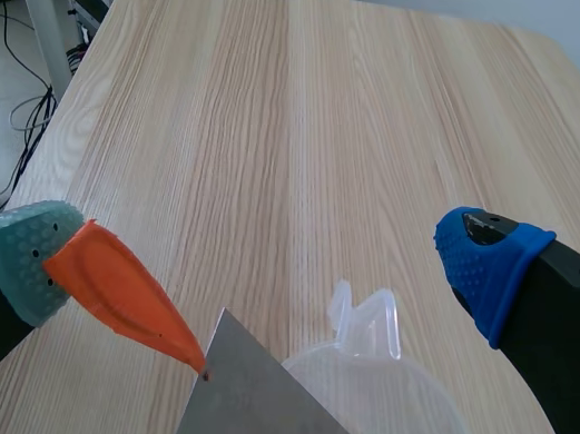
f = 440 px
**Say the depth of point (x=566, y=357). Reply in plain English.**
That's 0.078 m.

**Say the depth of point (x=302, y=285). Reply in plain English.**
That's 0.305 m.

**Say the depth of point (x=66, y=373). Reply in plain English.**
That's 0.249 m.

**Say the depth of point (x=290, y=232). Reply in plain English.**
That's 0.333 m.

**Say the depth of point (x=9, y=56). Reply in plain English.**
That's 1.606 m.

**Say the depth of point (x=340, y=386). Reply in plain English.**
That's 0.265 m.

